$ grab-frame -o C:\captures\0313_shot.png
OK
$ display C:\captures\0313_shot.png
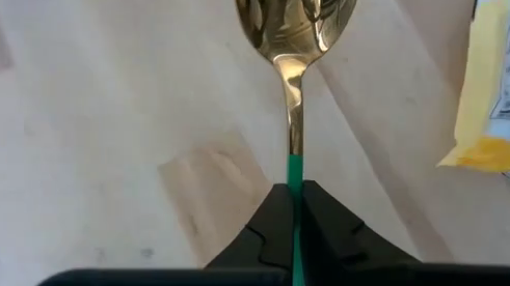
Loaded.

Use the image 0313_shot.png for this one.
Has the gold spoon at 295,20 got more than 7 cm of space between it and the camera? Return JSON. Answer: {"value": true}
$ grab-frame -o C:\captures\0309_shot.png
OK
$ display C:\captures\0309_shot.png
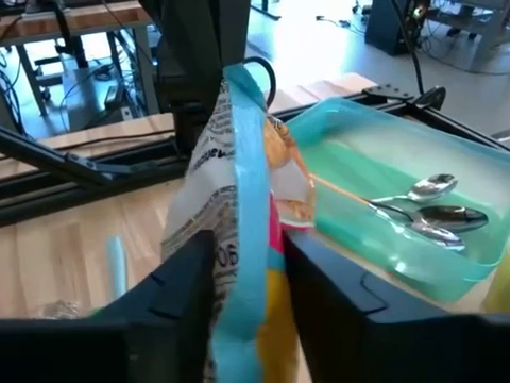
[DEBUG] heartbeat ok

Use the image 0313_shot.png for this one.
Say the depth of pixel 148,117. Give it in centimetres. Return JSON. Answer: {"value_cm": 15.3}
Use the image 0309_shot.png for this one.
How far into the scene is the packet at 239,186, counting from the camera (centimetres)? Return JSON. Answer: {"value_cm": 8.8}
